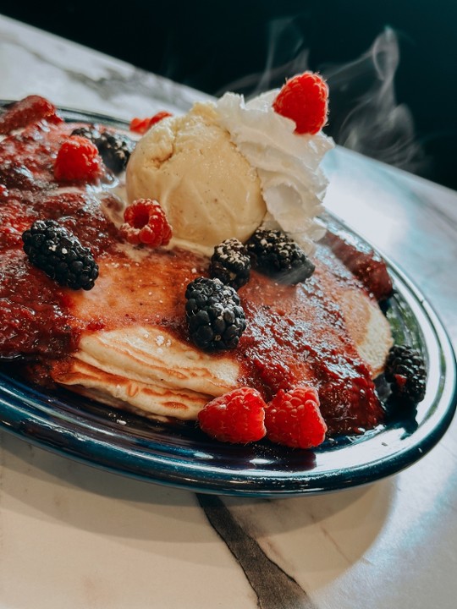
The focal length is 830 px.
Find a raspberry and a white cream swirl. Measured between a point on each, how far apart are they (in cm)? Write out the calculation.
Raspberry: pixel (234, 416), depth ≈ 25.8 cm
White cream swirl: pixel (279, 162), depth ≈ 32.9 cm
Difference across the image ≈ 9.3 cm
Depth difference = 32.9 - 25.8 = 7.1 cm
Straight-line distance = sqrt(difference across the image^2 + depth difference^2) = sqrt(9.3^2 + 7.1^2) = 11.7 cm
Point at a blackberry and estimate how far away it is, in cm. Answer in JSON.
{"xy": [60, 255], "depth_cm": 26.8}
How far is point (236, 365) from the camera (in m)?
0.28
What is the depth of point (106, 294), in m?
0.28
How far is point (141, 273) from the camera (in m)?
0.29
